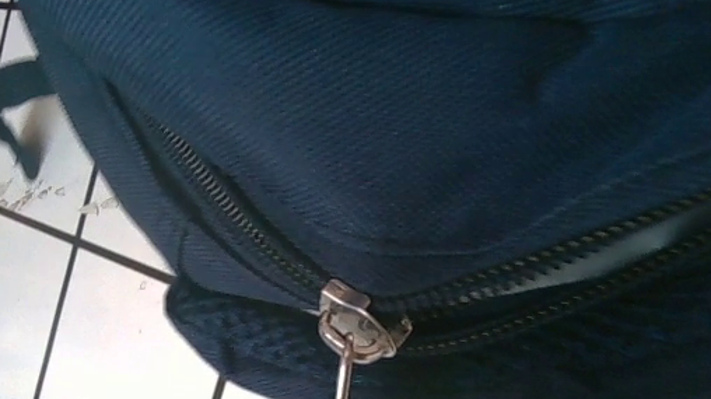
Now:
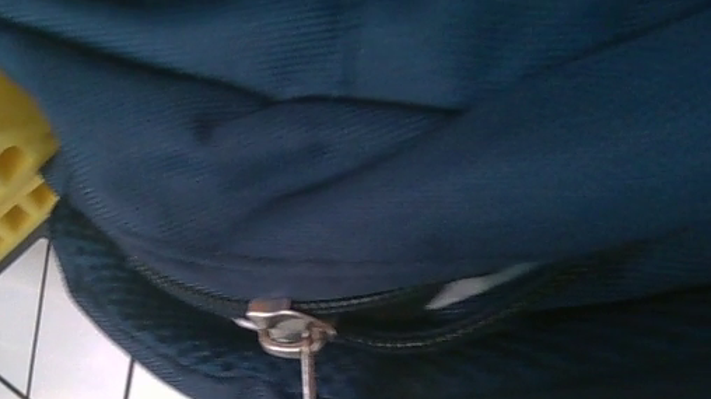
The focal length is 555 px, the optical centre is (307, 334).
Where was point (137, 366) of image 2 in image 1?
[57, 342]
